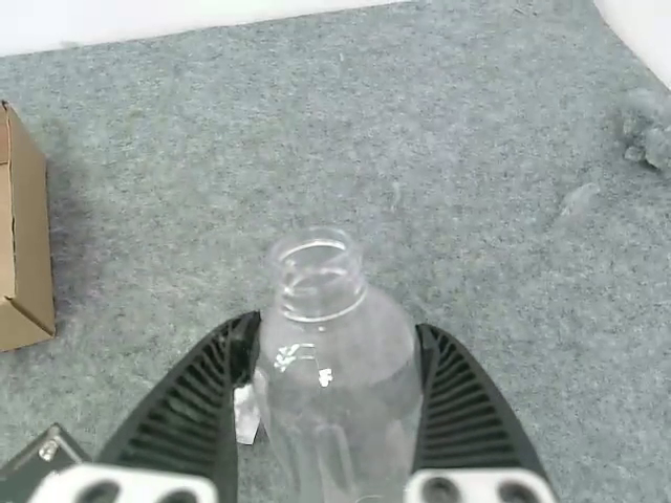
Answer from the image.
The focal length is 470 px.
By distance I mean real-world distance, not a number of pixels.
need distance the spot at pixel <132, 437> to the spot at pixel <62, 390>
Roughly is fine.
I'd say 23 centimeters.
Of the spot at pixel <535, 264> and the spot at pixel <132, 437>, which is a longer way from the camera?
The spot at pixel <535, 264> sits farther back.
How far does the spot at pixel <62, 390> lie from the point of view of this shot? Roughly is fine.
I'd say 27 centimeters.
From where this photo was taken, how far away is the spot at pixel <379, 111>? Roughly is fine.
The camera is 43 centimeters from the spot at pixel <379, 111>.
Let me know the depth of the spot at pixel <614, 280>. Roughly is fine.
34 centimeters.
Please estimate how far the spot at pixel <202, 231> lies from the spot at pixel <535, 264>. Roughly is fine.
roughly 24 centimeters
